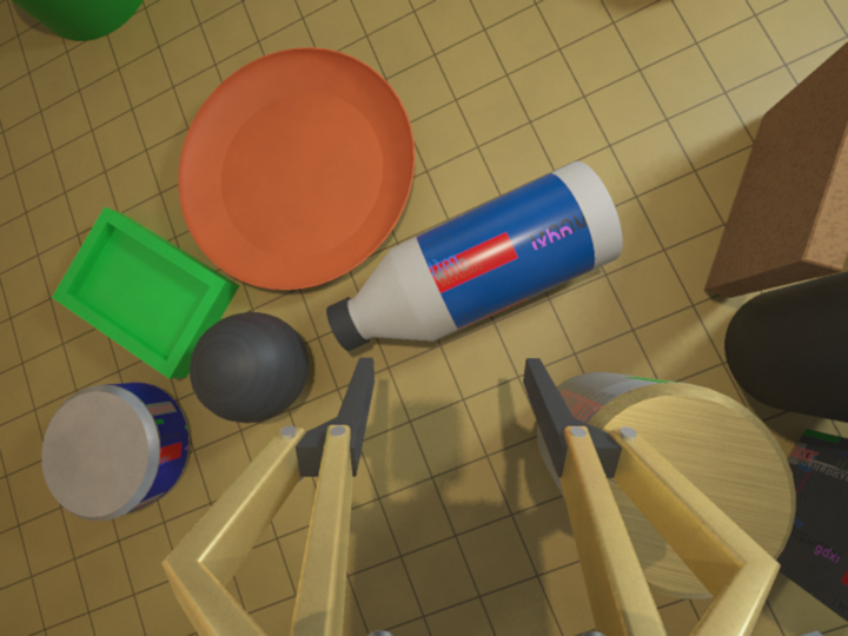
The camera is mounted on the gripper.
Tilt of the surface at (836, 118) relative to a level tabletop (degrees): 90 degrees
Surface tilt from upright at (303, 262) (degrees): 74 degrees
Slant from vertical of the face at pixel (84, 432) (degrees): 90 degrees
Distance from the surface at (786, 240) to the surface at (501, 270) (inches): 5in
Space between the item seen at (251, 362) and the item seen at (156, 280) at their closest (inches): 1in
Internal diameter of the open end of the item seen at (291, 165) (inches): 7in
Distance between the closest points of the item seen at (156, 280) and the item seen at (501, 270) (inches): 3in
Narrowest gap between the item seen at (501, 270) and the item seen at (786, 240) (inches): 2in
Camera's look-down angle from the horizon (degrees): 80 degrees
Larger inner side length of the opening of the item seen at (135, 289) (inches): 4in
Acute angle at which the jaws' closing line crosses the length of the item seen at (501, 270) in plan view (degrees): 24 degrees
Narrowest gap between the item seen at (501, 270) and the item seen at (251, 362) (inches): 1in
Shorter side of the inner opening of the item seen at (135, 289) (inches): 2in
